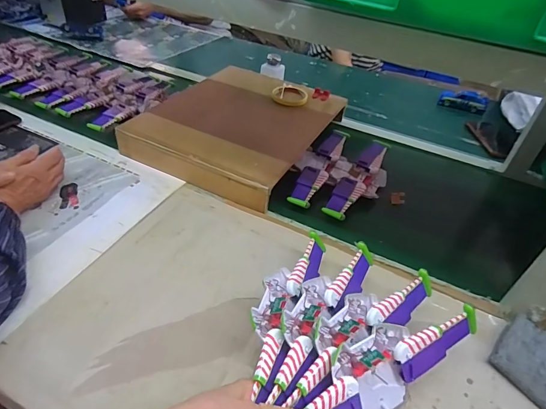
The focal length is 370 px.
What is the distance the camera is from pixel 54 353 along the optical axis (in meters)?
0.442

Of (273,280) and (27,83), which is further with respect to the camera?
(27,83)

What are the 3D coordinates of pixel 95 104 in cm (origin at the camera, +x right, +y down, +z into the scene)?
(-44.1, -24.7, 90.8)

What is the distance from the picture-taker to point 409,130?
99.8 centimetres

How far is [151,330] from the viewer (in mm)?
484

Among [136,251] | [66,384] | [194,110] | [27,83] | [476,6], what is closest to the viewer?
[476,6]

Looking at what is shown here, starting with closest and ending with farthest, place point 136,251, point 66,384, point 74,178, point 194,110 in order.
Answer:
1. point 66,384
2. point 136,251
3. point 74,178
4. point 194,110

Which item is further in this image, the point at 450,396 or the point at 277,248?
the point at 277,248

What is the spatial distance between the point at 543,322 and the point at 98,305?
0.622 metres

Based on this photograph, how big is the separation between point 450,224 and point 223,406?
835mm

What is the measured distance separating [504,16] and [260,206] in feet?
1.420

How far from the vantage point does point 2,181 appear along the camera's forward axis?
1.861 ft

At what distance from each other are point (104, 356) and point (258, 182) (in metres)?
0.360

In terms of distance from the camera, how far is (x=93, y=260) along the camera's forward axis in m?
0.565

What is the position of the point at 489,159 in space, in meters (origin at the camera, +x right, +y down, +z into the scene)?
(0.521, -0.107, 0.907)

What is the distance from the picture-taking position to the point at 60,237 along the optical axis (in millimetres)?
595

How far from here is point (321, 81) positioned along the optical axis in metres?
1.206

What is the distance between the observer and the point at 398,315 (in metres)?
0.486

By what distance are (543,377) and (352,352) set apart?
26.7 cm

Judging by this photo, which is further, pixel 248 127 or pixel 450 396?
pixel 248 127

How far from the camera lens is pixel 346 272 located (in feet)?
1.635

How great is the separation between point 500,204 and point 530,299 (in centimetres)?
46.3

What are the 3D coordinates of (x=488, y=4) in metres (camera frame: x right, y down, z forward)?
(0.195, -0.182, 0.348)
